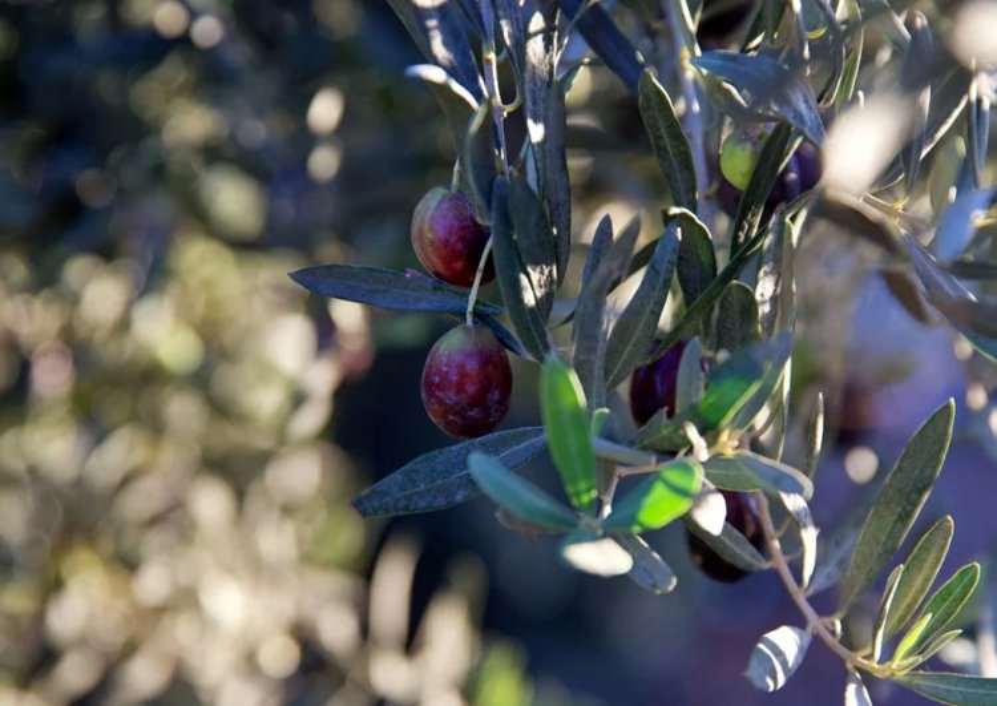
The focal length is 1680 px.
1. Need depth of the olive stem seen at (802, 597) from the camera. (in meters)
approximately 0.334 m
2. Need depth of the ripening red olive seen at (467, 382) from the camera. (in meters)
approximately 0.322 m
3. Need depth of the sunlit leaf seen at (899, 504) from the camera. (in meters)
approximately 0.326 m
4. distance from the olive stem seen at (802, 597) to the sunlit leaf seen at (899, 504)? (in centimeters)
approximately 2.7 cm
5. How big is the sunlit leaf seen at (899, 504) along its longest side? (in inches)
approximately 1.8 in
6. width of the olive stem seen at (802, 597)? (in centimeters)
approximately 0.3 cm
